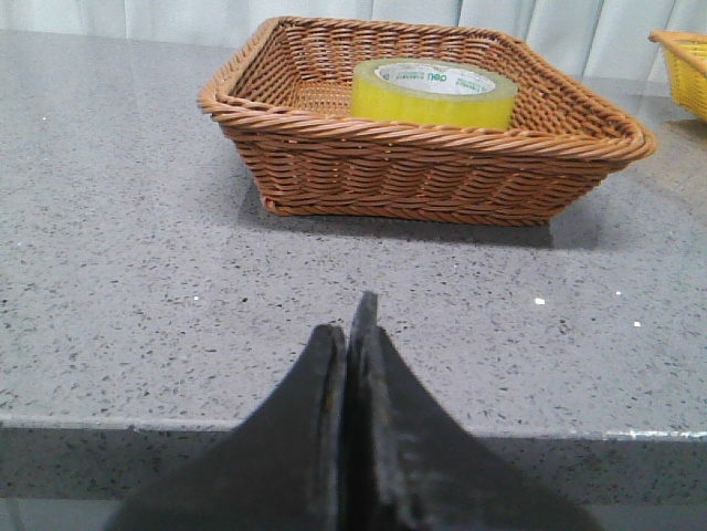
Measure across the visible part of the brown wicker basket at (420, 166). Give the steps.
Actual size ~ 23.1 cm
Edge pixels: (204, 112), (651, 132)
Apparent size = sqrt((651 - 204)**2 + (132 - 112)**2) = 447 px
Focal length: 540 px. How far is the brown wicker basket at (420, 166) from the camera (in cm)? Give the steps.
Depth = focal length * actual size / apparent size = 540 * 23.1 / 447 = 27.9 cm
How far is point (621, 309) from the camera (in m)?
0.26
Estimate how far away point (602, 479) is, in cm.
19.7
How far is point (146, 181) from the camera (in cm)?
33.8
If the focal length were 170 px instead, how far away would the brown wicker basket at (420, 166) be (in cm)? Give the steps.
Depth = focal length * actual size / apparent size = 170 * 23.1 / 447 = 8.8 cm
